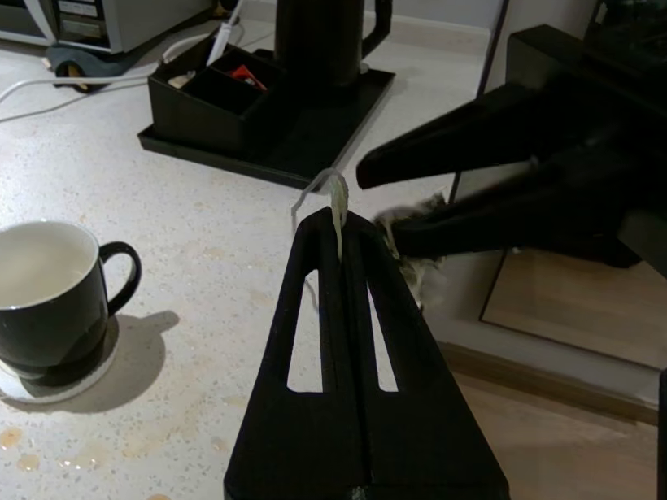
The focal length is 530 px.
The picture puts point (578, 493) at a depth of 47.0 in.
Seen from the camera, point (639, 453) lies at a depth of 51.2 in.
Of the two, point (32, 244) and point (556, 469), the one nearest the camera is point (32, 244).
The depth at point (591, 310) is 66.5 in.
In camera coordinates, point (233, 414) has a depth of 14.7 in.
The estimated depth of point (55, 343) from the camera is 13.2 in.
